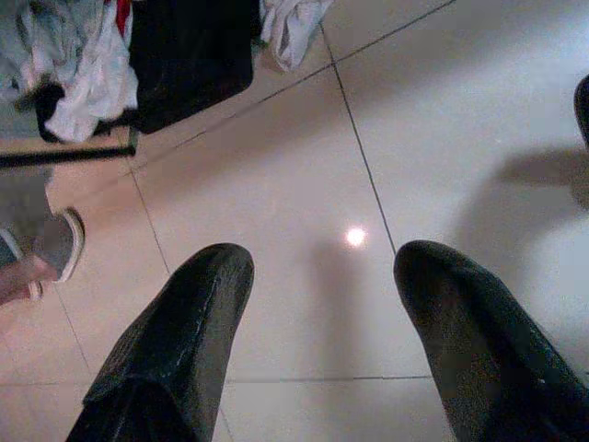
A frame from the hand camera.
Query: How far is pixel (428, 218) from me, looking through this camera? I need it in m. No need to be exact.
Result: 0.57 m from the camera.
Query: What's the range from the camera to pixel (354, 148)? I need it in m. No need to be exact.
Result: About 0.60 m from the camera.
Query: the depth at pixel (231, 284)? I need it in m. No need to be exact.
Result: About 0.08 m.
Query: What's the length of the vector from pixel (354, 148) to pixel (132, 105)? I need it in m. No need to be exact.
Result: Straight line: 0.35 m.
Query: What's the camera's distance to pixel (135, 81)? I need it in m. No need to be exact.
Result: Pixel (135, 81) sits about 0.55 m away.
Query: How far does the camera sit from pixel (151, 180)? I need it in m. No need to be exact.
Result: Roughly 0.86 m.
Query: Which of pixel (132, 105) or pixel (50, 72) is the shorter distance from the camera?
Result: It looks like pixel (50, 72) is nearer.
